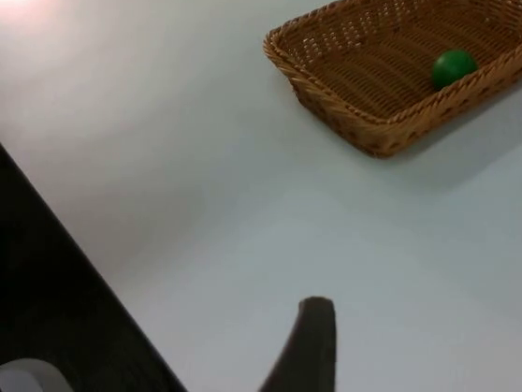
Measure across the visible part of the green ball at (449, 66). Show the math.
Actual size ~ 4.1 cm
Opposite edges: (432, 76), (470, 55)
Size in pixels = sqrt((470 - 432)**2 + (76 - 55)**2) = 43 px
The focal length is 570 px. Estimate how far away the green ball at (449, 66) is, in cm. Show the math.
Distance = focal length * actual size / size in pixels = 570 * 4.1 / 43 = 54.3 cm
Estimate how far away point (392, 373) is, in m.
0.40
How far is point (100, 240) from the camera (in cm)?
49.0
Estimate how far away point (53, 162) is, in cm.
55.7
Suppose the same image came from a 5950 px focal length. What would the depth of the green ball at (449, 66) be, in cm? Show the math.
Distance = focal length * actual size / size in pixels = 5950 * 4.1 / 43 = 567.3 cm
